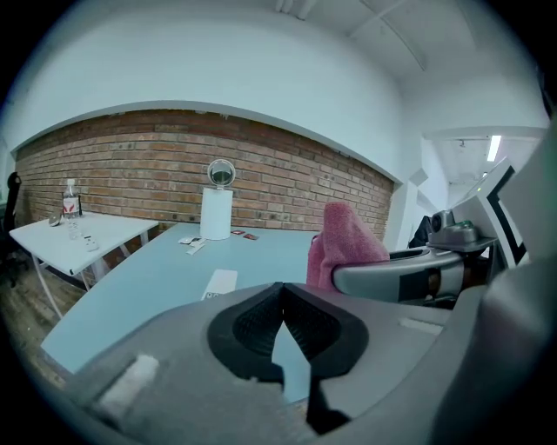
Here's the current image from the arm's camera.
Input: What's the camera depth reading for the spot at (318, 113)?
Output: That's 0.705 m.
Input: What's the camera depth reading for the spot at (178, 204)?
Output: That's 0.662 m.
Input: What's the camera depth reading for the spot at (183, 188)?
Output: That's 0.657 m.
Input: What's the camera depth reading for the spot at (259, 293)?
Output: That's 0.086 m.
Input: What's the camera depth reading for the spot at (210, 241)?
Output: That's 0.509 m.
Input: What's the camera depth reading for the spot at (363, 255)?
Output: That's 0.101 m.
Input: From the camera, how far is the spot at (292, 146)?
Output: Roughly 0.833 m from the viewpoint.
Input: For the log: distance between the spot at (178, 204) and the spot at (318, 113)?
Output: They're about 1.041 m apart.
